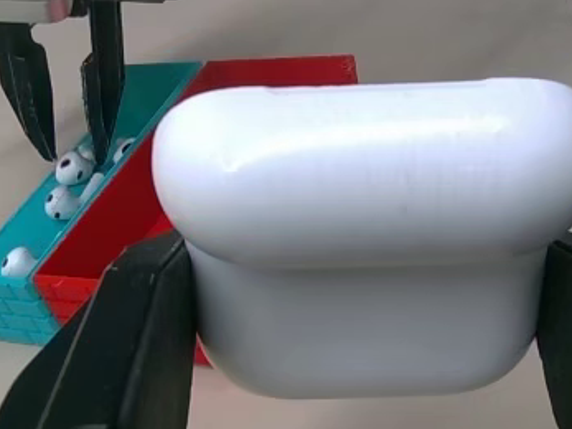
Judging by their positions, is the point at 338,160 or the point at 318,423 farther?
the point at 318,423

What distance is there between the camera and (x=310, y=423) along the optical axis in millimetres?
175

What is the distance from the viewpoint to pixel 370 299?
86mm

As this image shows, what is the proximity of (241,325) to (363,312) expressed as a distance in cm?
1.6

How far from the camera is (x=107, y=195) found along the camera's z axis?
0.238 metres

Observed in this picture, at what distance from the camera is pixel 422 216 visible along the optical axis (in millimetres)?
72

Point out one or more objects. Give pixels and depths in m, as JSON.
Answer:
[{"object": "white case", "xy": [376, 238], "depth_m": 0.074}]

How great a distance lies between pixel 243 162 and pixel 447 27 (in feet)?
1.027

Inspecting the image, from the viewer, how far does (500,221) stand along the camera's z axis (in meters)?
0.072

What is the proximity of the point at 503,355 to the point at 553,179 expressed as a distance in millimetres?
30

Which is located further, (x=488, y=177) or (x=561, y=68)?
(x=561, y=68)

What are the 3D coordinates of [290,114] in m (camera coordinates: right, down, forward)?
(0.001, -0.012, 0.076)

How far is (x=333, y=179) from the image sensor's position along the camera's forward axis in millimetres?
72

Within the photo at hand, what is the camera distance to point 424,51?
1.103 feet

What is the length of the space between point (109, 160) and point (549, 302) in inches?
9.28

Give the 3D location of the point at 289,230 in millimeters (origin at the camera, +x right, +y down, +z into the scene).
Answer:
(0, 2, 74)

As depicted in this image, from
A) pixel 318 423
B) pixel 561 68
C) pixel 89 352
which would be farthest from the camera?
pixel 561 68

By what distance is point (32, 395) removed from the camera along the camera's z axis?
2.52 inches
